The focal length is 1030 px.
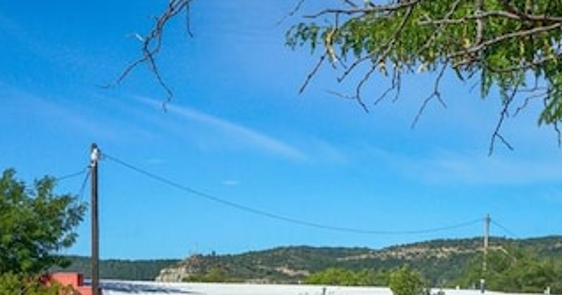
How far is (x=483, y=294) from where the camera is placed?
43.6 metres

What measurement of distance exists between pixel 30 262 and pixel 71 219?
1.93 metres

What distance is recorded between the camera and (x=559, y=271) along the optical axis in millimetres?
76155

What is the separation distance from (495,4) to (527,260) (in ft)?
235

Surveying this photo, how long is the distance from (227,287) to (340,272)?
53.0 feet

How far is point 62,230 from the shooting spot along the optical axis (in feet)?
101

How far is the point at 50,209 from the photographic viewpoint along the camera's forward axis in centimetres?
3069

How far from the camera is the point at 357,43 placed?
7229 mm

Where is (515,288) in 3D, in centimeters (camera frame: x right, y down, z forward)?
(1676, 1011, 7262)

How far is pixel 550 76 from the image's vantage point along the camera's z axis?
701cm

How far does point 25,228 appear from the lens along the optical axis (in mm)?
30070

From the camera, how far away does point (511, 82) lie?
699 centimetres

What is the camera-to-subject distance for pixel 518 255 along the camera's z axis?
7830cm

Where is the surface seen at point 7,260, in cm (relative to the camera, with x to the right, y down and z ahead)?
(-771, 322, 2984)

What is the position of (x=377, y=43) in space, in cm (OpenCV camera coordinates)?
(64, -69, 684)
